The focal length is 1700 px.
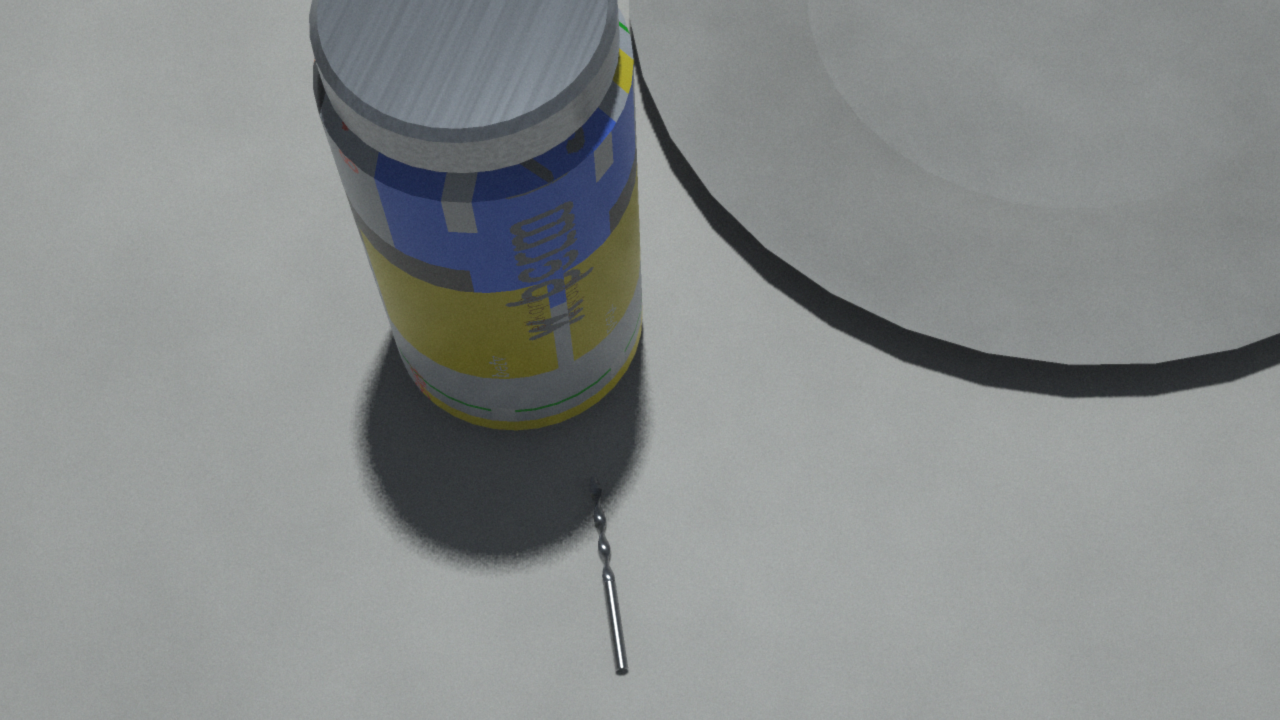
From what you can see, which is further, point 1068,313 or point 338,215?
point 338,215

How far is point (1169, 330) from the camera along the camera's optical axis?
1.480 ft

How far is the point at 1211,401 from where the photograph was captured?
45.7 centimetres

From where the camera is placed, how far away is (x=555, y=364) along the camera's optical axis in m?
0.419

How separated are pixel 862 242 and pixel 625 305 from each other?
78 millimetres

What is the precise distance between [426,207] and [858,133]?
0.180 metres

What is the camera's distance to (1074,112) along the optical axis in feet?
1.615

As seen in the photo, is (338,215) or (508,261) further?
(338,215)

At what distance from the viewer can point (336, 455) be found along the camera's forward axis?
455 millimetres

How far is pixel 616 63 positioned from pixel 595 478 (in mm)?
136

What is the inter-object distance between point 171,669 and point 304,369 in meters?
0.088

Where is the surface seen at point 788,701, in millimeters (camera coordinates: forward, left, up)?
(424, -37, -85)

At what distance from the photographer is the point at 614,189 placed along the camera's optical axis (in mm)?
371

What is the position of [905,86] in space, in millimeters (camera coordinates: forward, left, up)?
(497, -78, 80)

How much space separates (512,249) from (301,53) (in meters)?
0.179

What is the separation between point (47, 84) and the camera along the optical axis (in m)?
0.508

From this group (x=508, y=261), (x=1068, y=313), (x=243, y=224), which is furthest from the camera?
(x=243, y=224)

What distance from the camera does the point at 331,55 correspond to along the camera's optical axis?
1.101 feet

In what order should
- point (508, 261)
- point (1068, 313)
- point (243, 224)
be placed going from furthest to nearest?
point (243, 224) → point (1068, 313) → point (508, 261)

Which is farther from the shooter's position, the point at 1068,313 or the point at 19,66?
the point at 19,66

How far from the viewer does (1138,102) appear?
49.3cm

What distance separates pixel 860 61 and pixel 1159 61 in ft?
0.288

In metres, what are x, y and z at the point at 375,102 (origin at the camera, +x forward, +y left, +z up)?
(0.331, 0.052, 0.050)
